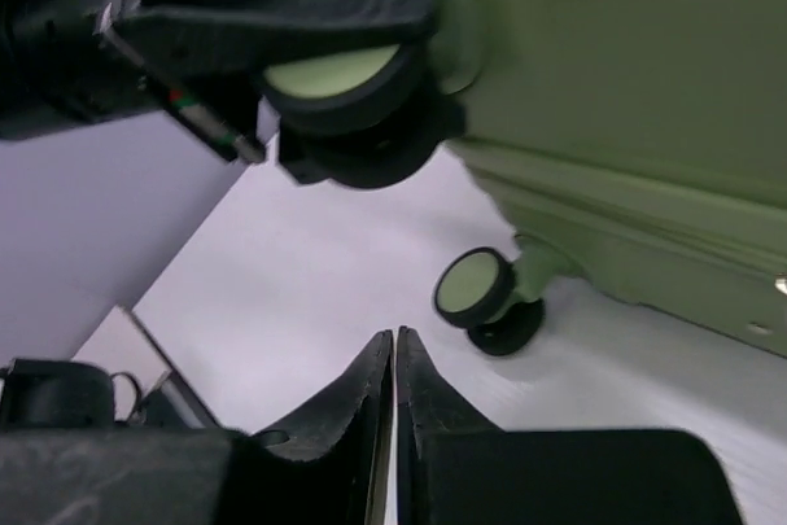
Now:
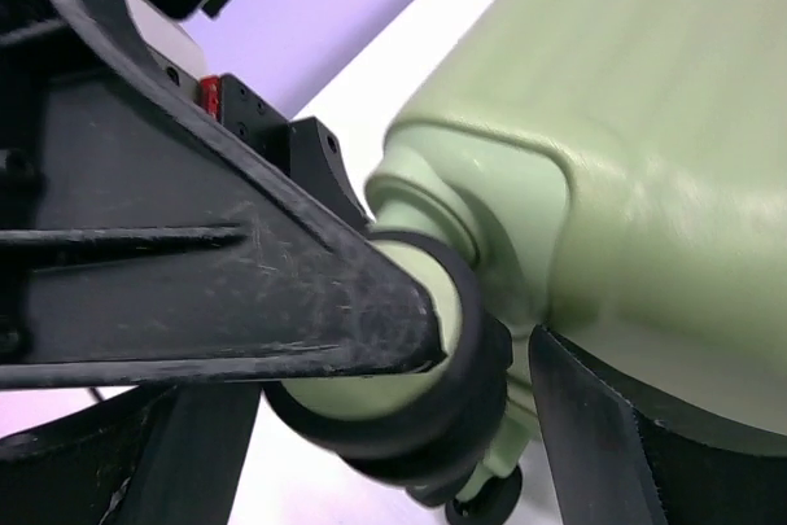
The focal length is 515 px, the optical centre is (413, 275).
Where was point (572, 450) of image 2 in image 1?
on the gripper
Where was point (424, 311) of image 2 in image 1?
moved
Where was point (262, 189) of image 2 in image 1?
moved
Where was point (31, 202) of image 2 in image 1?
out of view
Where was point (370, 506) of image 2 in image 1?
hidden
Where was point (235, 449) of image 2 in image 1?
on the gripper
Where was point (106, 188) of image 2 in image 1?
out of view
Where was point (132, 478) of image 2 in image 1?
on the gripper
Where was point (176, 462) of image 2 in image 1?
on the gripper
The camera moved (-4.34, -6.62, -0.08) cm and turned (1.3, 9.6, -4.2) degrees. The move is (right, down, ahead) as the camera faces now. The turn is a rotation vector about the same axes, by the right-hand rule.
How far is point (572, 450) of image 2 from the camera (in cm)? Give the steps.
Same point in image 1: it moves with the camera, so can't triangulate
Depth by eye: about 11.2 cm
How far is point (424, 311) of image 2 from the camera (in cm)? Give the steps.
Same point in image 1: it moved, so can't triangulate
Depth by eye: about 7.7 cm
